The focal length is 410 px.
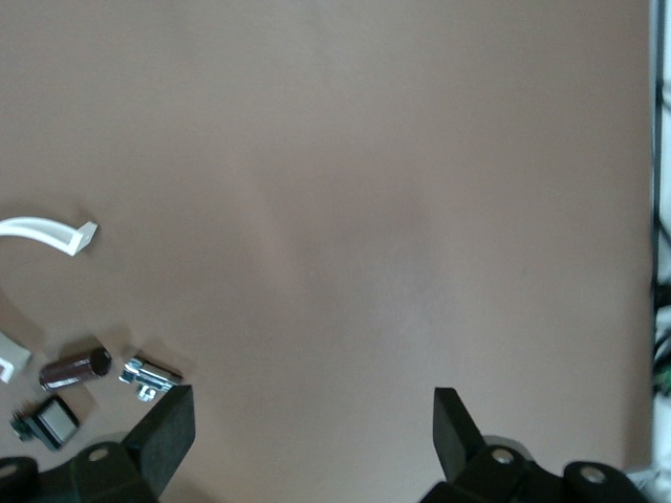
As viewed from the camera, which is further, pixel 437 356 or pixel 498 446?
pixel 437 356

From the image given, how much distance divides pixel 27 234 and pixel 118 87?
0.153m

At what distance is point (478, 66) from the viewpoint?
323mm

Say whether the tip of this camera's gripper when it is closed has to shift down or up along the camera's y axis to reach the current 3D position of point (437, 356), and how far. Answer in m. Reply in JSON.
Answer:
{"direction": "down", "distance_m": 0.044}

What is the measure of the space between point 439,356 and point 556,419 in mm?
166

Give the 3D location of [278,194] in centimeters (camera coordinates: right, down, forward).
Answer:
(-5.4, -5.5, 36.2)

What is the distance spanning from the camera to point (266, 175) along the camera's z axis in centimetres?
35.6

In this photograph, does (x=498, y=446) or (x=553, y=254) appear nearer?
(x=498, y=446)

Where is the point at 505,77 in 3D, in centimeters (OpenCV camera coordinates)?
(13.5, -14.4, 32.5)

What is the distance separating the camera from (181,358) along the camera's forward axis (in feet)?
1.402

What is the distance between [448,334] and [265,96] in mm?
285

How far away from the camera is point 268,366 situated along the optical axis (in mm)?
431

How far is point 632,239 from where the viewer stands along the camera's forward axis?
377mm

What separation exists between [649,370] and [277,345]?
0.399 meters

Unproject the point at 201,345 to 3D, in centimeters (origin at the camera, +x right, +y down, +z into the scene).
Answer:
(-14.2, 9.3, 42.1)

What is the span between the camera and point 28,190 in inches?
14.21

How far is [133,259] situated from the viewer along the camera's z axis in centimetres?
38.6

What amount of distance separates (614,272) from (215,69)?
1.338 ft

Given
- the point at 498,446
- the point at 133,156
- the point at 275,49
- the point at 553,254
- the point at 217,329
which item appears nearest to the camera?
the point at 498,446

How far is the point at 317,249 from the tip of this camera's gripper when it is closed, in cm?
22.8

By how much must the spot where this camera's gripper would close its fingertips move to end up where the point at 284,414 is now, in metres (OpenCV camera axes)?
(-0.051, 0.116, 0.291)

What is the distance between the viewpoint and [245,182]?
35.8 cm

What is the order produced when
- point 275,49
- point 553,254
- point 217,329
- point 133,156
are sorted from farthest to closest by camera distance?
1. point 217,329
2. point 553,254
3. point 133,156
4. point 275,49

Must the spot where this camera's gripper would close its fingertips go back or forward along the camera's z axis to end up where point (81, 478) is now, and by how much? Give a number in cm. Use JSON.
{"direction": "back", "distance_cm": 6.9}

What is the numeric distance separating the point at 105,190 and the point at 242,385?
23.9 cm

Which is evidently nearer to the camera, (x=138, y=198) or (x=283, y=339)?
(x=138, y=198)

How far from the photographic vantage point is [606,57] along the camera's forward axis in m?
0.320
